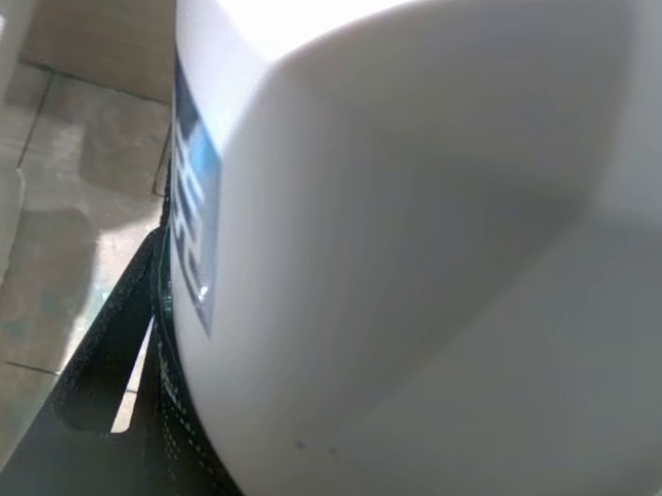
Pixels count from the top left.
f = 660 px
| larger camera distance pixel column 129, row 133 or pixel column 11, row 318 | pixel column 129, row 133 |
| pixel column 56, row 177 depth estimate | 79.1 centimetres |
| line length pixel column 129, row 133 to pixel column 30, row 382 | 35.6 centimetres |
